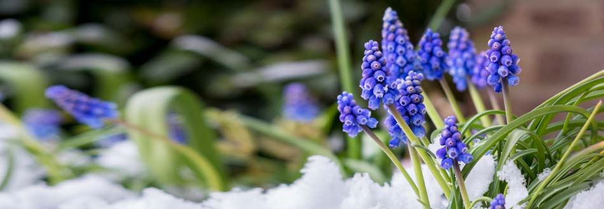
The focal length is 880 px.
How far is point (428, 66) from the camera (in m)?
0.507
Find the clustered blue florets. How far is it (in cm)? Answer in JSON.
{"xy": [408, 109], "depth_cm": 40.7}
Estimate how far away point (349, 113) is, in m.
0.408
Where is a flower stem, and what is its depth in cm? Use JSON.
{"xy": [420, 150], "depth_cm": 41.9}
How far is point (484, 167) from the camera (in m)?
0.427
